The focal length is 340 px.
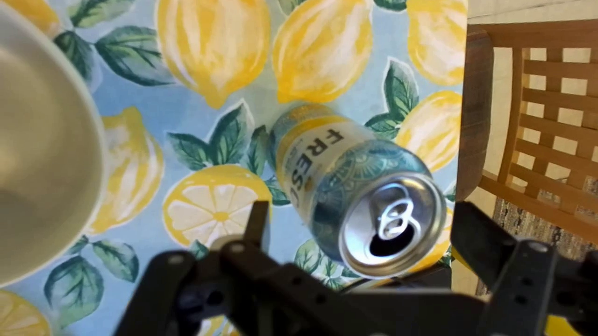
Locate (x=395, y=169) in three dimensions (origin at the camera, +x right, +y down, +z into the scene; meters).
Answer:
(0.041, 0.000, 0.147)

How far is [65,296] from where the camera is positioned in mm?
244

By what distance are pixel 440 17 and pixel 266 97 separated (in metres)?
0.144

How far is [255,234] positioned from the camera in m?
0.123

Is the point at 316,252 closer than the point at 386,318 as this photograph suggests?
No

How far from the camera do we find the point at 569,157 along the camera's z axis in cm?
61.2

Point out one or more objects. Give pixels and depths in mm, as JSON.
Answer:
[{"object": "wooden chair", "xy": [551, 136], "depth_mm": 631}, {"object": "can", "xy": [323, 158], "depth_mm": 168}]

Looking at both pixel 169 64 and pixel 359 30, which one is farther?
pixel 359 30

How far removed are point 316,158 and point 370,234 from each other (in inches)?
1.81

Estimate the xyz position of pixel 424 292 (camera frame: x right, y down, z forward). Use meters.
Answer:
(0.034, 0.034, 0.095)

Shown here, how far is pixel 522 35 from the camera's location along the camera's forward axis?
60.8 centimetres

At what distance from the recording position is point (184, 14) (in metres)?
0.204

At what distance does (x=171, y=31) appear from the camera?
0.205m

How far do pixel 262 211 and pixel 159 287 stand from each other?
2.07 inches

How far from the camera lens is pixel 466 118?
692mm

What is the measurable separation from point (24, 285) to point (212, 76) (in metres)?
0.192

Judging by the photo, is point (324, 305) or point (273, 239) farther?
point (273, 239)

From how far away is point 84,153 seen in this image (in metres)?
0.177
